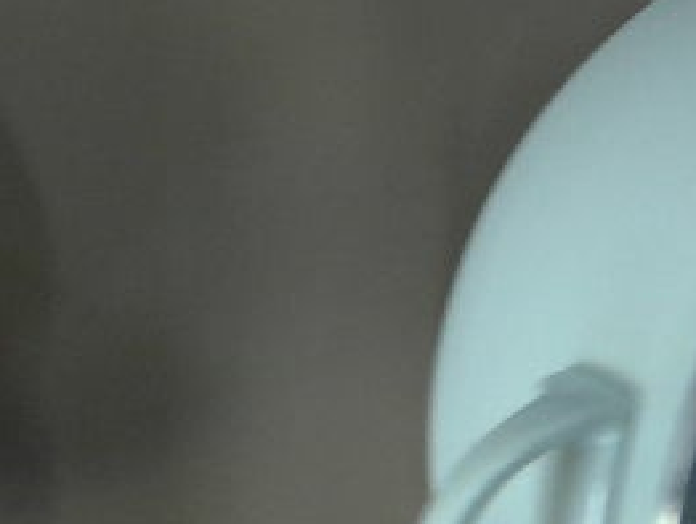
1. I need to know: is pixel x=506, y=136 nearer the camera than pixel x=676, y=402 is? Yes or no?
no
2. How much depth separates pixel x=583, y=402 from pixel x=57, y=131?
5.2 cm
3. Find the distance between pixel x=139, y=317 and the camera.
30.0 cm
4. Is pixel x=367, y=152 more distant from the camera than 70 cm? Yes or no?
no
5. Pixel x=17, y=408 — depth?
29.6 cm
